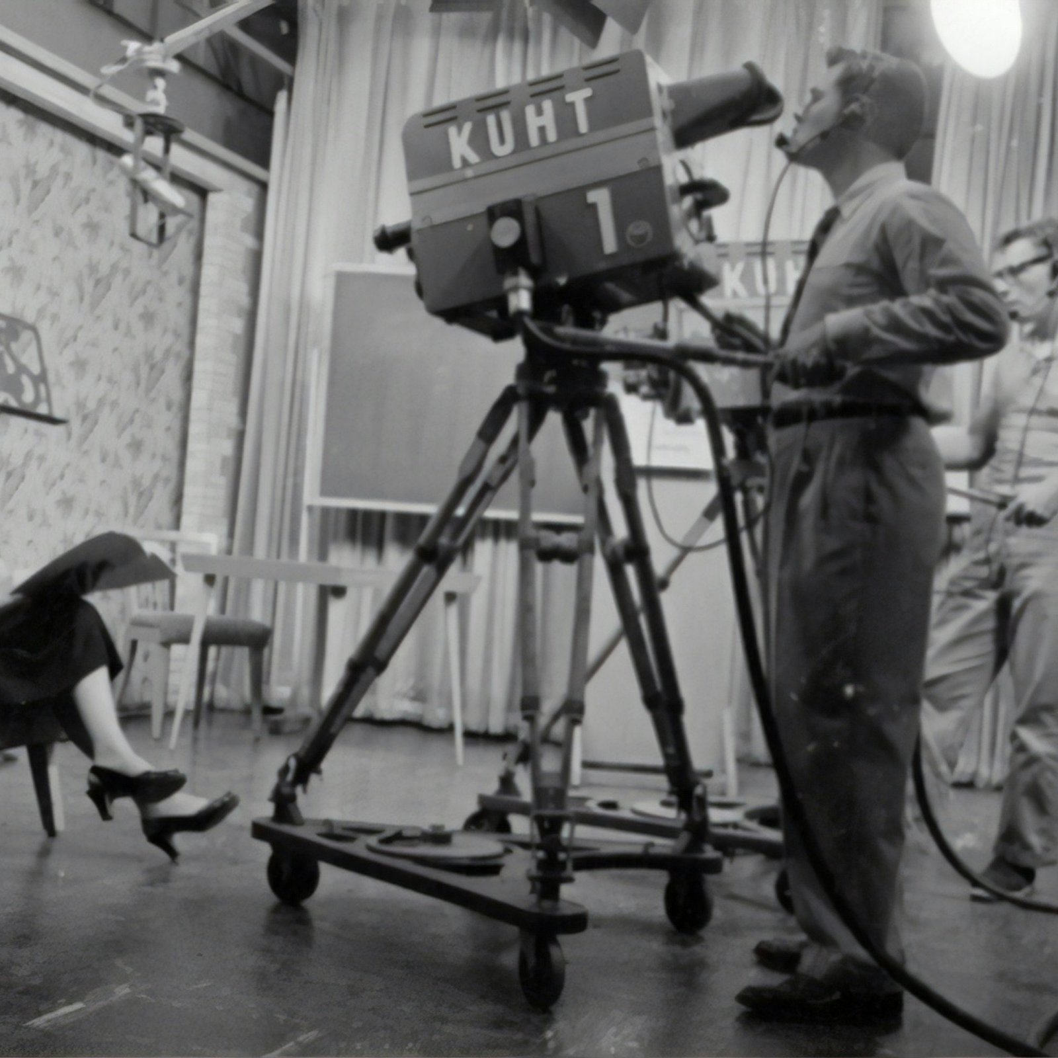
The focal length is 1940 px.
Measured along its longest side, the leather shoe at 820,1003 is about 28 centimeters.
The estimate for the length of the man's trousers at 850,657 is 89 centimeters.
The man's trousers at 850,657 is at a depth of 321 centimeters.
